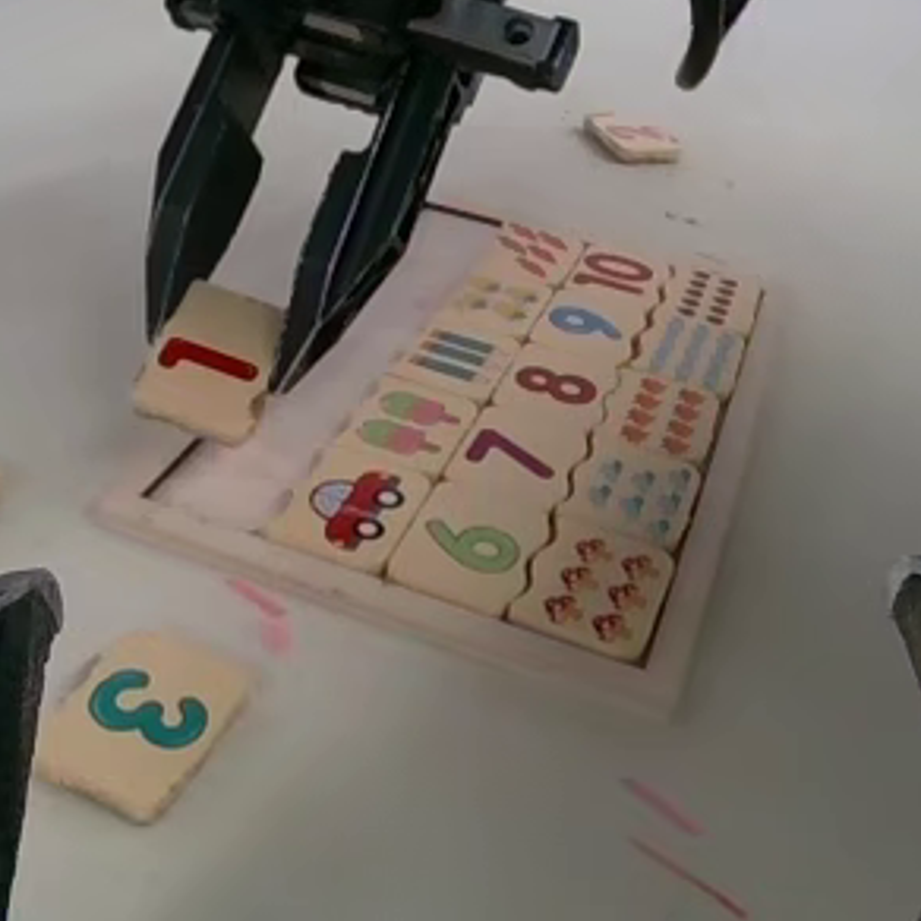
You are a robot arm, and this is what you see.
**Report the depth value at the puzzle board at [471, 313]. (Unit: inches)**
Around 13.8 inches.

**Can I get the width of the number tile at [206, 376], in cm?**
About 2.5 centimeters across.

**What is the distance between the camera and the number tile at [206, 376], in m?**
Somewhere near 0.273 meters.

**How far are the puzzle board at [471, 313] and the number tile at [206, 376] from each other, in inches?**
Just about 4.1 inches.

